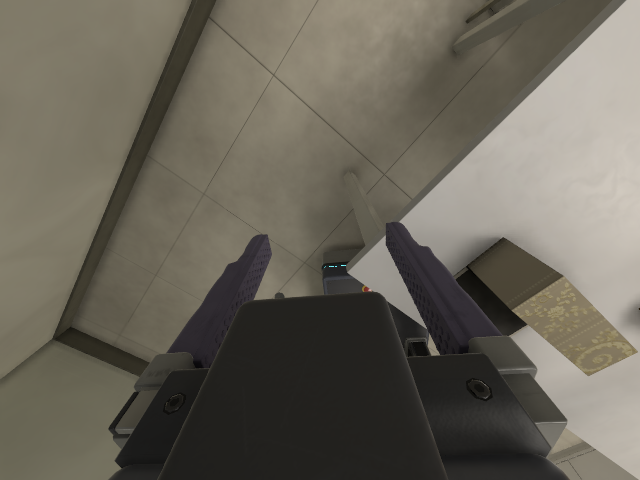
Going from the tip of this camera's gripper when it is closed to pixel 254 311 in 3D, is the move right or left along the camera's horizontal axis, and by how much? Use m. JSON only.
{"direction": "left", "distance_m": 0.018}

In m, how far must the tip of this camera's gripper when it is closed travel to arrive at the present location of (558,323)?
0.36

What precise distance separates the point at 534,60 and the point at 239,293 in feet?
4.36

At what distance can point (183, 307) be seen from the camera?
57.08 inches

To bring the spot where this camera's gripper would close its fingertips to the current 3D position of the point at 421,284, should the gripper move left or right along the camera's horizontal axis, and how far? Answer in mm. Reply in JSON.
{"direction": "right", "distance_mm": 38}

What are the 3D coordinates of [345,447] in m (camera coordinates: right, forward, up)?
(0.003, 0.026, -0.023)

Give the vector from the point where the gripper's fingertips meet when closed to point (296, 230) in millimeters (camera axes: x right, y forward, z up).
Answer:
(-123, 1041, 47)

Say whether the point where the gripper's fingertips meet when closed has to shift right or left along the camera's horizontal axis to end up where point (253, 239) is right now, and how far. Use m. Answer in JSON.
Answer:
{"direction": "left", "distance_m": 0.049}

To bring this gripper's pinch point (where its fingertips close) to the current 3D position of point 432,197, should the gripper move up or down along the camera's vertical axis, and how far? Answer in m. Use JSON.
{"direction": "up", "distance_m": 0.063}

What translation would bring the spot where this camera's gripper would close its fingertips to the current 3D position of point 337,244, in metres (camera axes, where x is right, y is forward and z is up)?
(0.086, 1.070, -0.024)

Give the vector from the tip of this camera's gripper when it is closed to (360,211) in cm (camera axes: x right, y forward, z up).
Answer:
(9.9, 44.4, 7.2)

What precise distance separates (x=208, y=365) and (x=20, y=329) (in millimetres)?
1711

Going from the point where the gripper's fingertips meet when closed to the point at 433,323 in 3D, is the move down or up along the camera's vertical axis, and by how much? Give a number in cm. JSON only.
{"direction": "down", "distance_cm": 3.2}

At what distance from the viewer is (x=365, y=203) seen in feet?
2.04

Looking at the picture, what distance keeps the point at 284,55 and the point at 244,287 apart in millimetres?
1060

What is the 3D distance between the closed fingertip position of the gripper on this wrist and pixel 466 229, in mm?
312

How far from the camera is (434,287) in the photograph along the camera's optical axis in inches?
3.80

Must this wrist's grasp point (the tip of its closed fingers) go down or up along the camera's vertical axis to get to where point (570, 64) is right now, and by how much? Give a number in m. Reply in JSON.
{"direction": "up", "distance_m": 0.208}

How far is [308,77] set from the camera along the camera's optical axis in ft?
3.04

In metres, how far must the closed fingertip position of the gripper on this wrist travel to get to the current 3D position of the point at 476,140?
0.30
